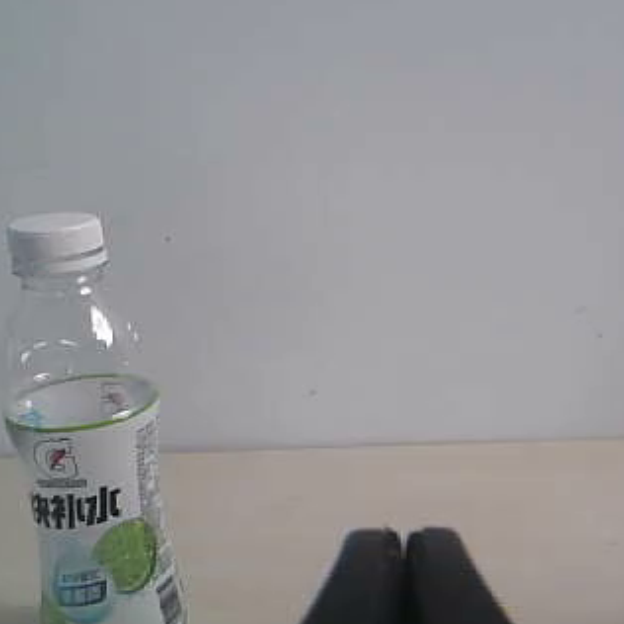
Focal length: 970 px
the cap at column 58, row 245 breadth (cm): 4
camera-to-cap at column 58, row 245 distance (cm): 41
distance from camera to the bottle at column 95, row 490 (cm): 43
